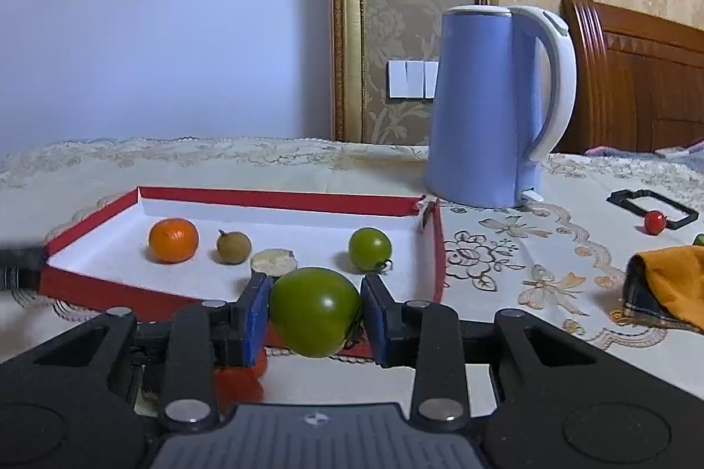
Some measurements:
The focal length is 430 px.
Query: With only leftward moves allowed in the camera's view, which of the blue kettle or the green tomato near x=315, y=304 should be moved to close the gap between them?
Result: the blue kettle
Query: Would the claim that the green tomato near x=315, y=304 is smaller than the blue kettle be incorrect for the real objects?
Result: no
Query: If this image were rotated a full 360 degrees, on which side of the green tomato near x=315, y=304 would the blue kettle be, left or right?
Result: right
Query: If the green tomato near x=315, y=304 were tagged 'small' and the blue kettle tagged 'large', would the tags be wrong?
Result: no
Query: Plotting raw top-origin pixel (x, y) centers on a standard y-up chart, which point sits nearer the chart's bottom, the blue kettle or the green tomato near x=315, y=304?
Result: the blue kettle
